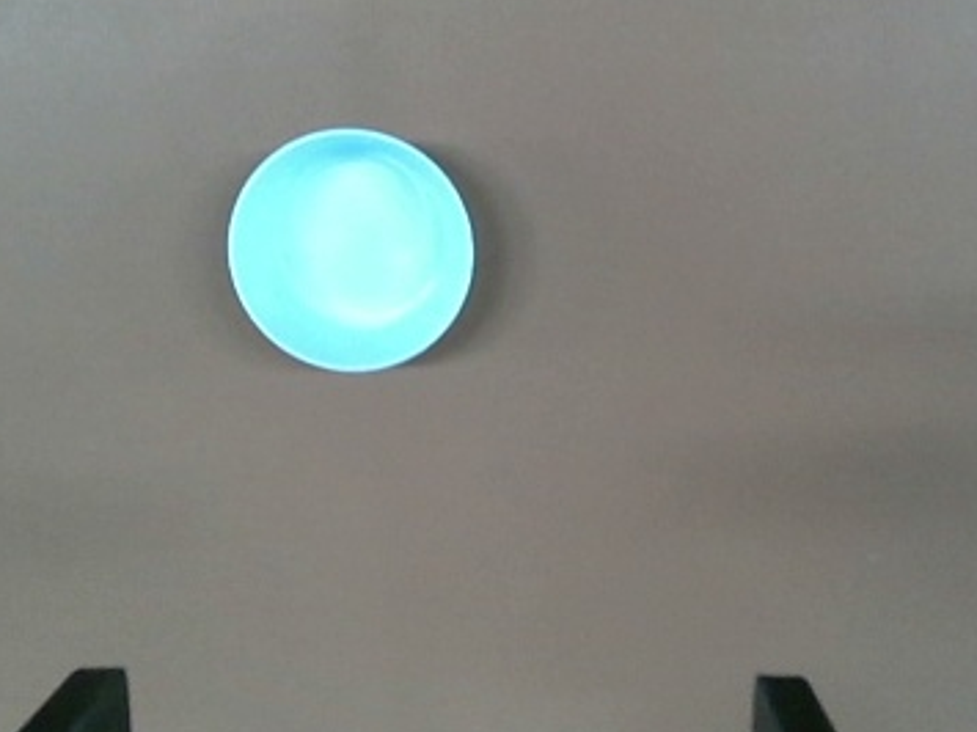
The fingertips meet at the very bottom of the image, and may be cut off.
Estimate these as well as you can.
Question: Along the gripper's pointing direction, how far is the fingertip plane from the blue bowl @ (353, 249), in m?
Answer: about 0.404 metres

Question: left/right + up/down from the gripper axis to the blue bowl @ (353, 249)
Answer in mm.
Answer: 73 millimetres left, 47 millimetres up

